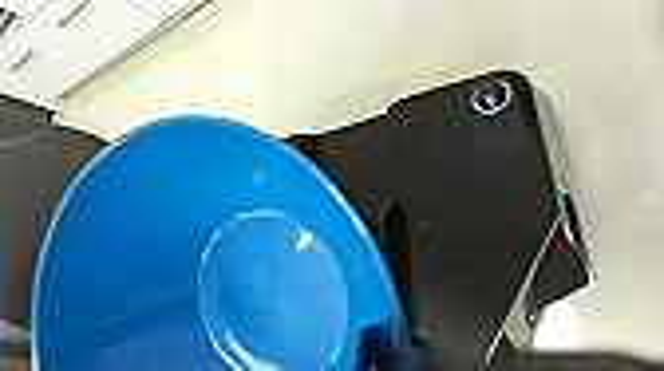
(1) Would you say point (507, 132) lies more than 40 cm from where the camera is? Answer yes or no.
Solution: Yes.
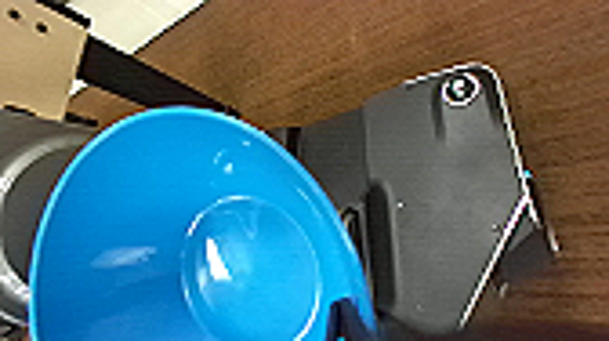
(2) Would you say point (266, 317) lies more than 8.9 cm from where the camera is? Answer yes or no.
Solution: Yes.
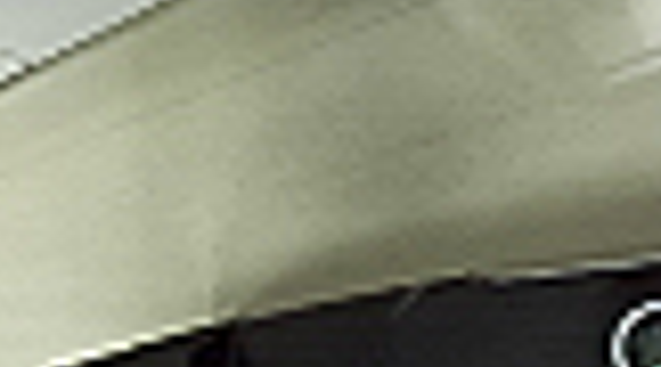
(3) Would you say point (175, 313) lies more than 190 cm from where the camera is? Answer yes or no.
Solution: No.
